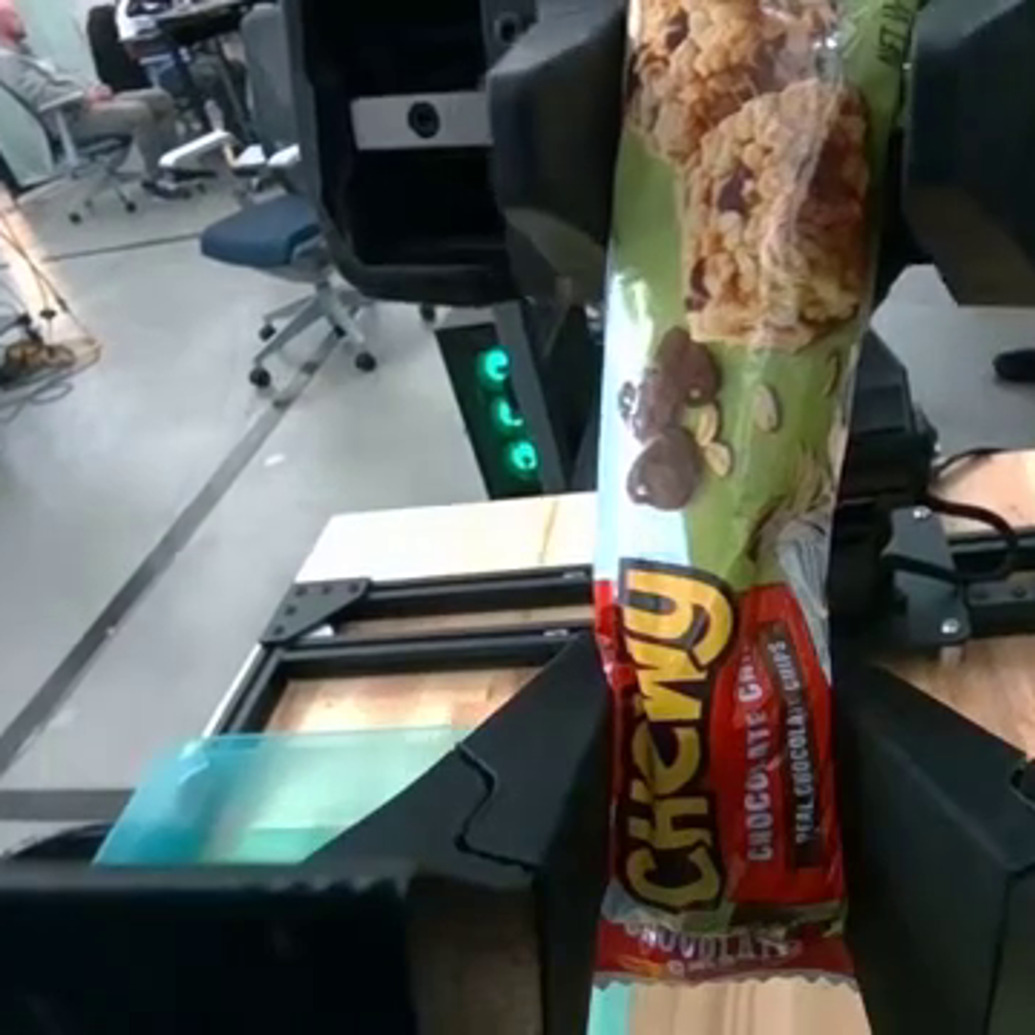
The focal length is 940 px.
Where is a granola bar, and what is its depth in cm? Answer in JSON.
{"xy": [708, 516], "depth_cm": 8.6}
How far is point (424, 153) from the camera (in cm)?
17.4
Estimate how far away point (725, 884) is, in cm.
8.8
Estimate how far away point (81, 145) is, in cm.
511.7
